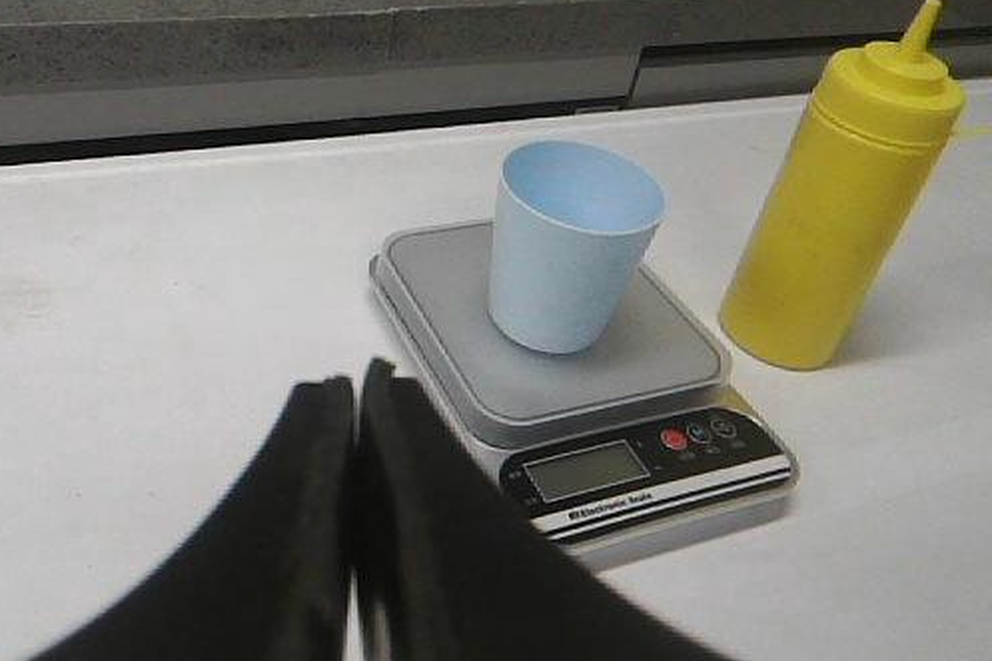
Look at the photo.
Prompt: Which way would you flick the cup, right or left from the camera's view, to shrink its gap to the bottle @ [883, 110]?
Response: right

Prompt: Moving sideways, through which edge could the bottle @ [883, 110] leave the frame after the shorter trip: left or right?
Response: right

